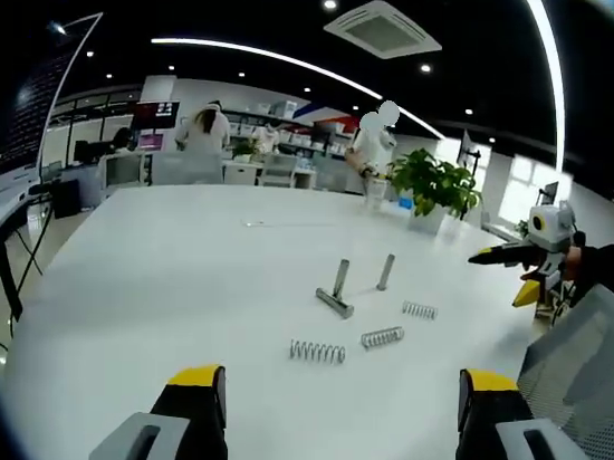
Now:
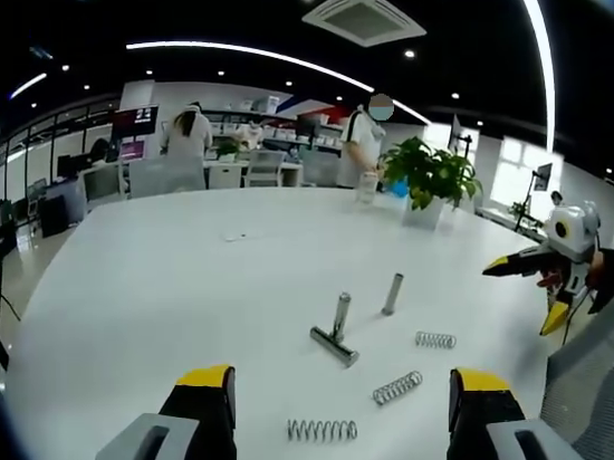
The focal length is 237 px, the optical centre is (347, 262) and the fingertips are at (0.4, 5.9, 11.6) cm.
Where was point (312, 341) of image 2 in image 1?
[316, 298]
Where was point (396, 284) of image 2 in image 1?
[389, 263]
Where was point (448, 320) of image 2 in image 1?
[434, 299]
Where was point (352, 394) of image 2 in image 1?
[345, 336]
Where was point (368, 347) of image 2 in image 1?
[362, 309]
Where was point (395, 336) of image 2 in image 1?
[385, 305]
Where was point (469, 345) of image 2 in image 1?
[451, 318]
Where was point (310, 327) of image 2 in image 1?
[316, 288]
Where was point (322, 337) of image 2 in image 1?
[324, 295]
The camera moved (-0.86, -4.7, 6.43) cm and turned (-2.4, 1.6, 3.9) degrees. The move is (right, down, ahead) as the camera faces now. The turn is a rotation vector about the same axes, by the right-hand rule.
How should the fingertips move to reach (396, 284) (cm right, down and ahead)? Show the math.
Same point in image 1: (389, 263)
Lens distortion: small
Corrected for the turn = (389, 263) rotated by (2.4, -1.6, -3.9) degrees = (382, 250)
Parallax in y = 250 − 284 = -34 px
Pixels from centre = 250 − 262 = -12 px
Depth = (focal length × move down − pixels from centre × move ahead) ÷ parallax = (237 × (-4.7) − (-12) × 6.43) ÷ (-34) = (-1113.9 − (-77.16)) ÷ (-34) = -1036.74 ÷ (-34) = 30.5 cm
Right of the camera ≈ 6.4 cm
Down from the camera ≈ 2.9 cm
From the fingertips = (right, down, depth) − fingertips = (6.4, 2.9, 30.5) − (0.4, 5.9, 11.6) = (6.0, -3.0, 18.9) cm
Between the fingers? no
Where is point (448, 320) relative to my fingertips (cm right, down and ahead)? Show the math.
Same point in image 1: (434, 299)
Lens distortion: too large to triangulate
Estimated depth ≈ 32.0 cm
Right of the camera ≈ 14.8 cm
Down from the camera ≈ 8.7 cm
From the fingertips = (right, down, depth) − fingertips = (14.8, 8.7, 32.0) − (0.4, 5.9, 11.6) = (14.4, 2.8, 20.4) cm
Between the fingers? no
